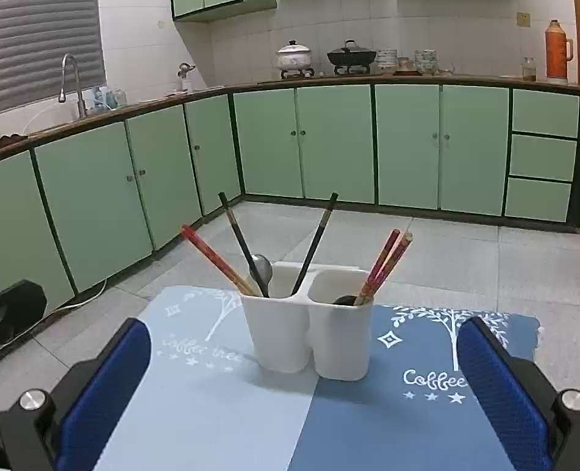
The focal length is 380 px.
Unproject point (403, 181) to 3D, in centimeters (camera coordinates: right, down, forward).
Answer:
(62.6, -29.8, 198.7)

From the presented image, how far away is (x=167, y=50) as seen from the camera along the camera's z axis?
236.6 cm

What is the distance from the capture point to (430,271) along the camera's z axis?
1.533 metres

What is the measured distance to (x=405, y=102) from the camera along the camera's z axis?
1.786 m

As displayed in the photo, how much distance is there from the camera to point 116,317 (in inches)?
56.60

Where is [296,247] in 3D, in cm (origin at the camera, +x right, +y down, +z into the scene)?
(3.4, 5.8, 188.6)

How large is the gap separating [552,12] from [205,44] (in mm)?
2553

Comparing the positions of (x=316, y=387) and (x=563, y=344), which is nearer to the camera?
(x=316, y=387)

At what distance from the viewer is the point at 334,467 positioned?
0.320 meters

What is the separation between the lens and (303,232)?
2029mm

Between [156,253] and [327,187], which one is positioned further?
[327,187]

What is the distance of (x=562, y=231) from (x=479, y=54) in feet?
3.873

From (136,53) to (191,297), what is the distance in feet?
7.146

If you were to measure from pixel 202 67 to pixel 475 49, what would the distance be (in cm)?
201.9

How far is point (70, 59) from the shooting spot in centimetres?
160.3

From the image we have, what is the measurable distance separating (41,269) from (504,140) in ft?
7.344

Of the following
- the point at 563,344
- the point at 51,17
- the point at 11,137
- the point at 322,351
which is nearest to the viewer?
the point at 322,351

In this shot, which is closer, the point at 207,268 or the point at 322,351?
the point at 322,351

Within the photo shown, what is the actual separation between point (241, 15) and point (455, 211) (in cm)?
211.8

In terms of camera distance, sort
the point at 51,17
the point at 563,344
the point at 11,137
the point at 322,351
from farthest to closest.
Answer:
the point at 51,17, the point at 11,137, the point at 563,344, the point at 322,351

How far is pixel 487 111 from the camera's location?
62.75 inches

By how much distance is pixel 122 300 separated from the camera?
5.129ft

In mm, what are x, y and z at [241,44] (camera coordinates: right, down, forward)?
(-393, -1487, 2631)
